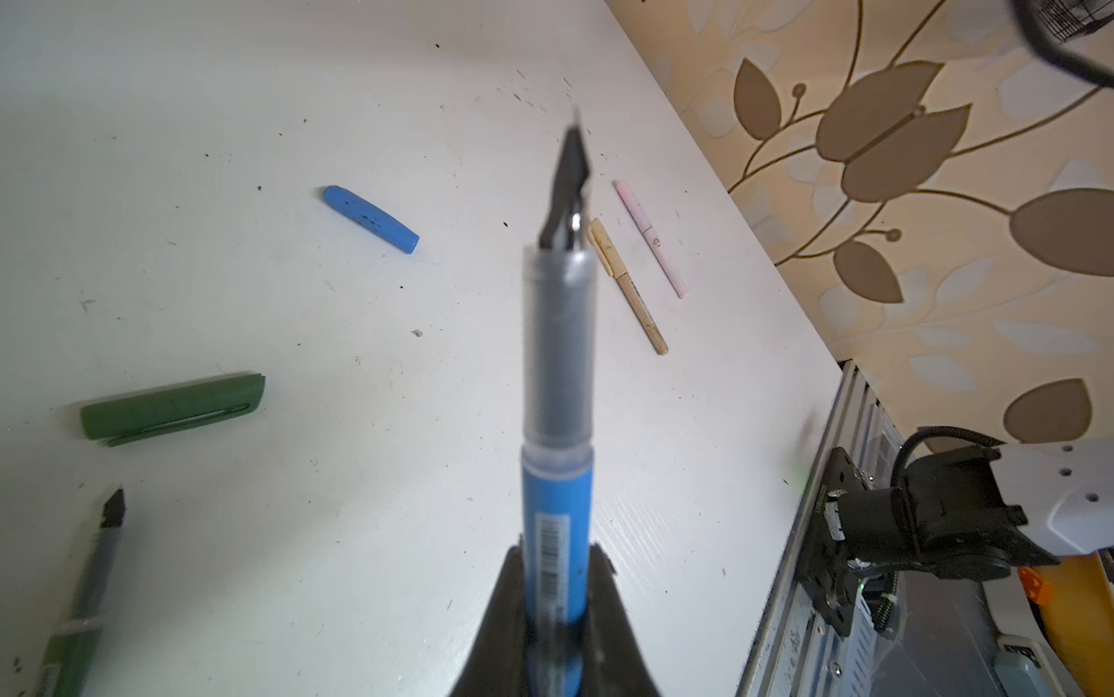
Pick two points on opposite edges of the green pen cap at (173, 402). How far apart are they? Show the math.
Real span ≈ 1.7 cm
Opposite edges: (170, 388), (179, 430)
Apparent span = √((179 − 170)² + (430 − 388)²) = 43 px
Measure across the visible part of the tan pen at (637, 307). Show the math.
Real span ≈ 13.5 cm
Opposite edges: (591, 223), (662, 354)
Apparent span = √((662 − 591)² + (354 − 223)²) = 149 px
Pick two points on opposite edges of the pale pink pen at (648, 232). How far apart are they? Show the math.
Real span ≈ 14.1 cm
Opposite edges: (619, 180), (684, 297)
Apparent span = √((684 − 619)² + (297 − 180)²) = 134 px
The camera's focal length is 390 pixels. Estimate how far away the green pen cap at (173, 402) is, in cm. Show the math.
Distance from the camera = focal length × real span / apparent span = 390 × 1.7 / 43 = 15.4 cm
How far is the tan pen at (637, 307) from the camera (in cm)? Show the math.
Distance from the camera = focal length × real span / apparent span = 390 × 13.5 / 149 = 35.3 cm
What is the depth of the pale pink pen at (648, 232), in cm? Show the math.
Distance from the camera = focal length × real span / apparent span = 390 × 14.1 / 134 = 41.0 cm
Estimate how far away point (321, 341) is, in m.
0.214
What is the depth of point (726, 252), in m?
0.518
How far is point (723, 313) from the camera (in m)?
0.458
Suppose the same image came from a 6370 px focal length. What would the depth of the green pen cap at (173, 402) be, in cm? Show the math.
Distance from the camera = focal length × real span / apparent span = 6370 × 1.7 / 43 = 251.8 cm
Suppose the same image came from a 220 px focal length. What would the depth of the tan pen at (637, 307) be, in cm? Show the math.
Distance from the camera = focal length × real span / apparent span = 220 × 13.5 / 149 = 19.9 cm
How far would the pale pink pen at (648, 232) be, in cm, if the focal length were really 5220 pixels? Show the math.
Distance from the camera = focal length × real span / apparent span = 5220 × 14.1 / 134 = 549.3 cm
